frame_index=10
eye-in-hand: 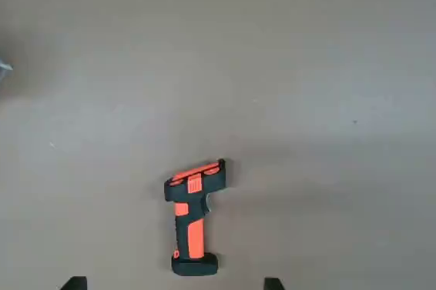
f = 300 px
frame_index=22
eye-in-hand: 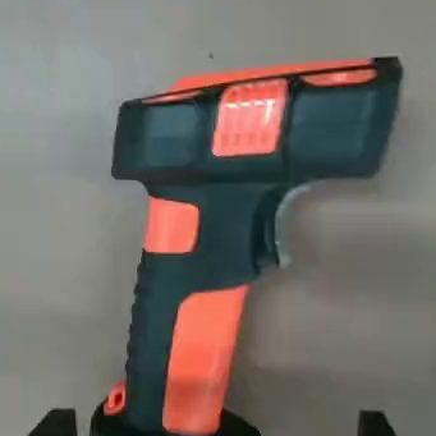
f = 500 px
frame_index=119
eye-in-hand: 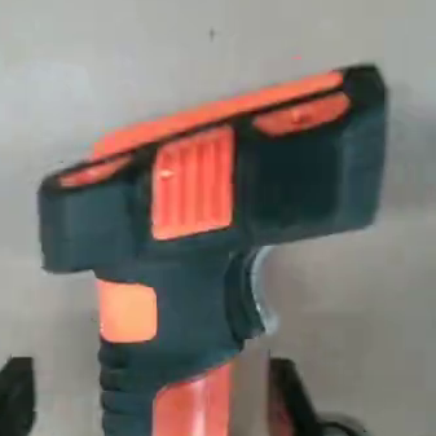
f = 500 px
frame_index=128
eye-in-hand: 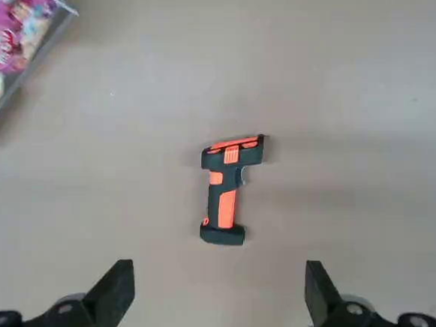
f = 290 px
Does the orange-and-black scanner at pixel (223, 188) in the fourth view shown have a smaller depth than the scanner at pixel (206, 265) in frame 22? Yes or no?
no
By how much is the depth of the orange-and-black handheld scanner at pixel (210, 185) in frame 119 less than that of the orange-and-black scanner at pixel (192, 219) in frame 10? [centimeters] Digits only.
34.8
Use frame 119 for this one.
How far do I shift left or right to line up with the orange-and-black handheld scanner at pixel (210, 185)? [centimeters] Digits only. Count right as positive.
+1.6
